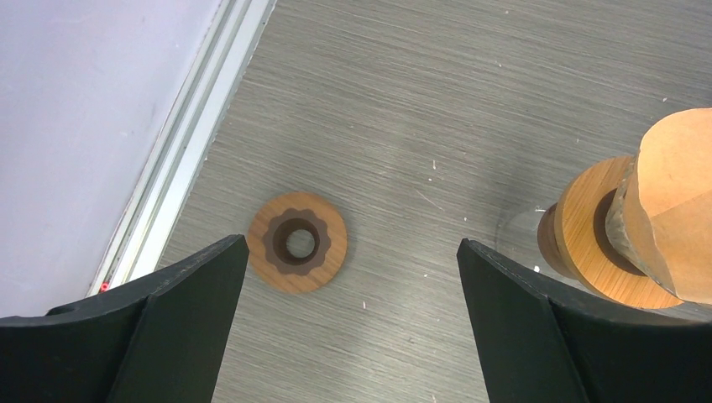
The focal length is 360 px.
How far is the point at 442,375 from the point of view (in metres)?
0.352

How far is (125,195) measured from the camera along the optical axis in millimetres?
428

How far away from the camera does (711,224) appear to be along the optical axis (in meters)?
0.157

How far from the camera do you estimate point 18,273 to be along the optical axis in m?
0.334

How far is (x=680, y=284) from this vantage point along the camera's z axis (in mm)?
157

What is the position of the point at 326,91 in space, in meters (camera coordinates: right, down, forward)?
(-0.034, -0.130, 0.417)

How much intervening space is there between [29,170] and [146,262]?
0.436ft

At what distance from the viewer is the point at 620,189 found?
19.1 centimetres

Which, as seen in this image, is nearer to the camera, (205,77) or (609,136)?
(609,136)

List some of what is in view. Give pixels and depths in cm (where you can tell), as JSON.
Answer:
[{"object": "flat wooden ring", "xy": [327, 243]}, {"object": "dripper", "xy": [583, 235], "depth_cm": 23.4}]

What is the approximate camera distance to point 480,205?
385 millimetres

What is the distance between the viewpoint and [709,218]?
6.24 inches

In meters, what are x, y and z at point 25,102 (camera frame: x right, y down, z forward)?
(-0.269, -0.083, 0.292)

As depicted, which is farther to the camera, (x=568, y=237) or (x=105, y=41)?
(x=105, y=41)

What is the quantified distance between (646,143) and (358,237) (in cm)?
25.9

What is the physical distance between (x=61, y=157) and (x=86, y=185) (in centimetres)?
4.6

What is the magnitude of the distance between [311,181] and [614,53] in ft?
1.246
